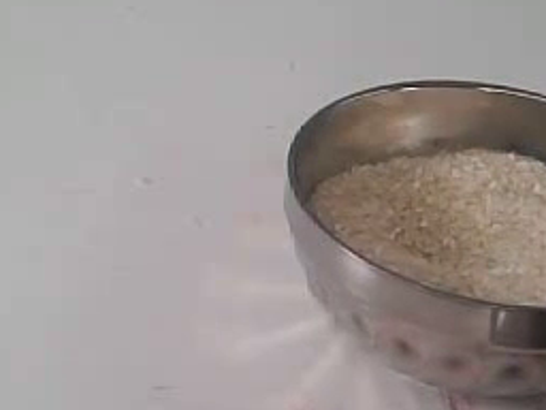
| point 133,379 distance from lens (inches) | 16.1 |
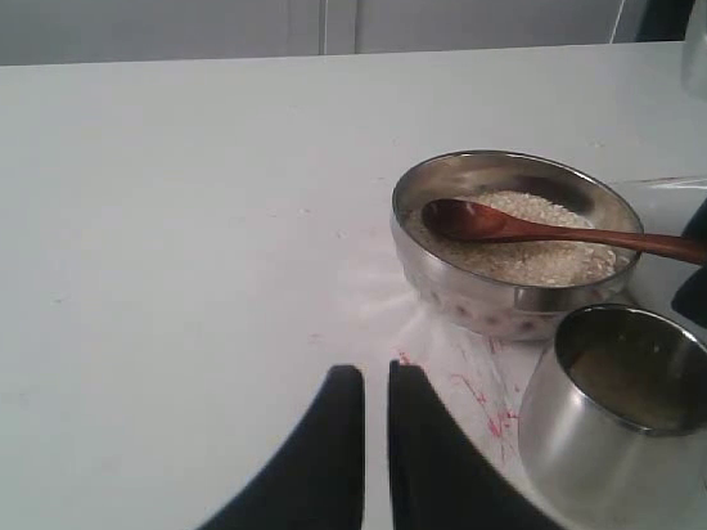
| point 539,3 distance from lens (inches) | 41.8 |
